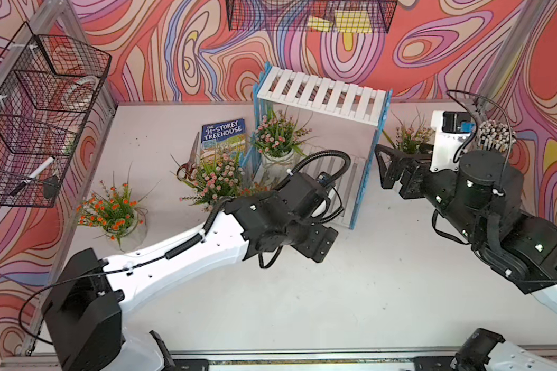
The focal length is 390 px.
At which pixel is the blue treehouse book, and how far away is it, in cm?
(217, 139), 111.0 cm
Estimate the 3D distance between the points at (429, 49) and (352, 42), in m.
0.232
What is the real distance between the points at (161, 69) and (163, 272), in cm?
82.9
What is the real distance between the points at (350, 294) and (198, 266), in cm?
48.7
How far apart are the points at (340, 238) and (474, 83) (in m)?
0.698
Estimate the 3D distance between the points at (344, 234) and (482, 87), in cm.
68.6
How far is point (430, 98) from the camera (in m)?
1.279
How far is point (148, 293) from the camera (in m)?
0.442
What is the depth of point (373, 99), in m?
0.856
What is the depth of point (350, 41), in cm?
111.3
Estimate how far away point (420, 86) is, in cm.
124.0
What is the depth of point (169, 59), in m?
1.145
